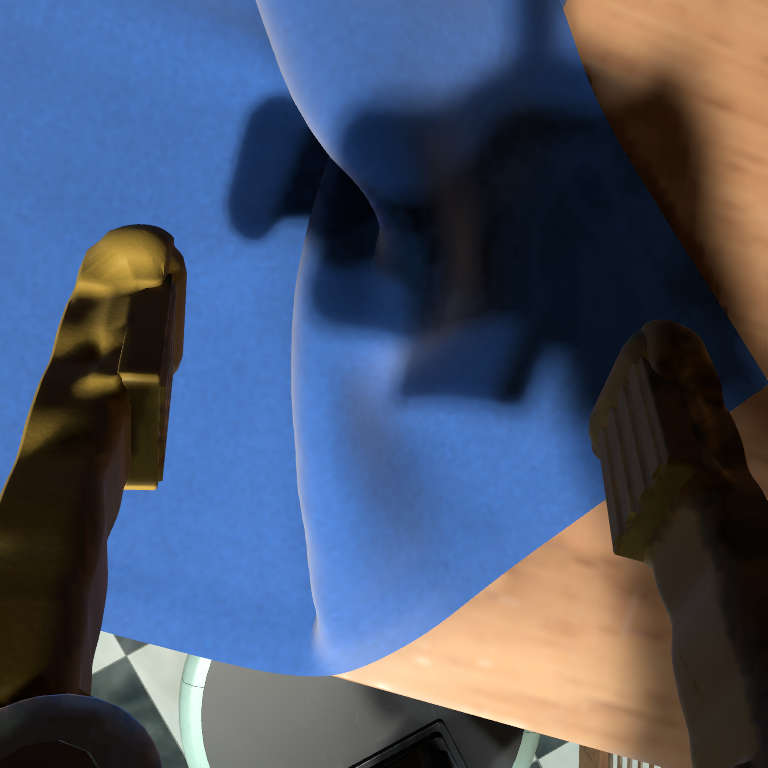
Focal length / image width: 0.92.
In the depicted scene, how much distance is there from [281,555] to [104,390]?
0.12 meters

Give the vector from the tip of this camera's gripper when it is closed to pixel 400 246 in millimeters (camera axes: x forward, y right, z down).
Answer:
(35, 0, -25)

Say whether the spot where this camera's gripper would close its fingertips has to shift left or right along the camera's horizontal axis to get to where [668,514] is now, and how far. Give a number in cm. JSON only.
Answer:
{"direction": "right", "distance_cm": 4.0}

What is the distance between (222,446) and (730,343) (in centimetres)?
15.1

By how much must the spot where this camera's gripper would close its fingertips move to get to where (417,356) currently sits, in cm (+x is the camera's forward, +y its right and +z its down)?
(5.5, 0.5, 0.0)

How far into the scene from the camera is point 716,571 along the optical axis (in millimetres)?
92

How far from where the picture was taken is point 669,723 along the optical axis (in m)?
0.22

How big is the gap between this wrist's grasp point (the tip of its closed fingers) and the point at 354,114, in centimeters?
6.4

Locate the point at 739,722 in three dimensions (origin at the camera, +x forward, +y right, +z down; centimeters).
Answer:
(7.7, 3.9, 3.7)

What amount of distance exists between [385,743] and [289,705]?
11.9cm

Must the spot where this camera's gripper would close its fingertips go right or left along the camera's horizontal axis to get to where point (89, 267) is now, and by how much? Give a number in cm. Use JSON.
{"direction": "left", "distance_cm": 5.0}

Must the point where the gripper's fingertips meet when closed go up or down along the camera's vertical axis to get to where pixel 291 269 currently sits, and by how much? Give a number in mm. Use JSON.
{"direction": "up", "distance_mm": 24}

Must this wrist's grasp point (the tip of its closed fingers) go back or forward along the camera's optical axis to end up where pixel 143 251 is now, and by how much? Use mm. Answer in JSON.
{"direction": "back", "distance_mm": 21}

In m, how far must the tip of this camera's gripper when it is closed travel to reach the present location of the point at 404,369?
0.06

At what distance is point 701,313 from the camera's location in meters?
0.21

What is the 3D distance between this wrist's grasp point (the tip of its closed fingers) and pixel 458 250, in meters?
0.06

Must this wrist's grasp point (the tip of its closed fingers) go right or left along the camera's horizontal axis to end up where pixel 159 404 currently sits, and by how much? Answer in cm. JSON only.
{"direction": "left", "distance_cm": 3.4}

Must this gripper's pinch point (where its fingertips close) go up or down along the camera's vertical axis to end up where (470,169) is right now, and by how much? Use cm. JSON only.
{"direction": "up", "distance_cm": 4.9}

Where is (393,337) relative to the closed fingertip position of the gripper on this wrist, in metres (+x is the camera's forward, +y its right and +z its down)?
(0.045, -0.001, -0.004)

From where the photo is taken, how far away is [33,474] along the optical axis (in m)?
0.08
